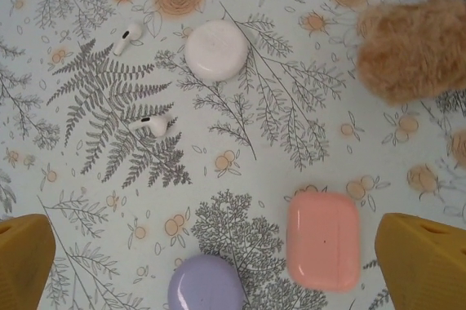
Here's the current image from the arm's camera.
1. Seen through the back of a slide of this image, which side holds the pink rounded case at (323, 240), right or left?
Left.
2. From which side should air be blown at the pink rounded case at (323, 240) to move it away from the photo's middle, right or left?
Left.
